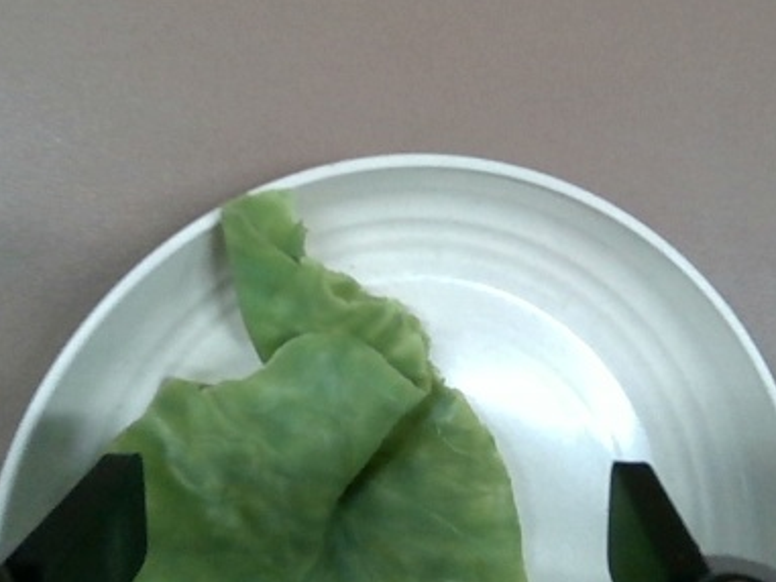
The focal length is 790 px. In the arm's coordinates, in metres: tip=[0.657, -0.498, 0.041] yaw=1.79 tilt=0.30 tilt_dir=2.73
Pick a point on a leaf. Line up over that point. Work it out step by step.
Leaf: pixel (330, 517)
Going straight down, the gripper lands at: (366, 473)
Error right in the picture ≈ -0.008 m
Error up in the picture ≈ -0.010 m
Picture right, in the arm's axes = (cos(yaw), sin(yaw)) = (cos(1.79), sin(1.79)) = (-0.217, 0.976)
Picture up, in the arm's axes = (-sin(yaw), cos(yaw)) = (-0.976, -0.217)
Move = error right × picture right + error up × picture up = -0.008 × (-0.217, 0.976) + (-0.010) × (-0.976, -0.217) = (0.011, -0.006) m
Target = tip + move = (0.657, -0.498) + (0.011, -0.006) = (0.668, -0.504) m
Length of the move = √(0.011² + (-0.006)²) = 0.013 m
Already lined up (within 0.02 m)? 0.013 < 0.02, so yes
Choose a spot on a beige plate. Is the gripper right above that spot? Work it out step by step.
Beige plate: pixel (667, 334)
Going straight down, the gripper lands at: (366, 473)
Error right in the picture ≈ 0.081 m
Error up in the picture ≈ 0.031 m
Picture right, in the arm's axes = (cos(yaw), sin(yaw)) = (cos(1.79), sin(1.79)) = (-0.217, 0.976)
Picture up, in the arm's axes = (-sin(yaw), cos(yaw)) = (-0.976, -0.217)
Move = error right × picture right + error up × picture up = 0.081 × (-0.217, 0.976) + 0.031 × (-0.976, -0.217) = (-0.048, 0.072) m
Target = tip + move = (0.657, -0.498) + (-0.048, 0.072) = (0.609, -0.426) m
Length of the move = √((-0.048)² + 0.072²) = 0.087 m
Lined up (within 0.02 m)? 0.087 ≥ 0.02, so no
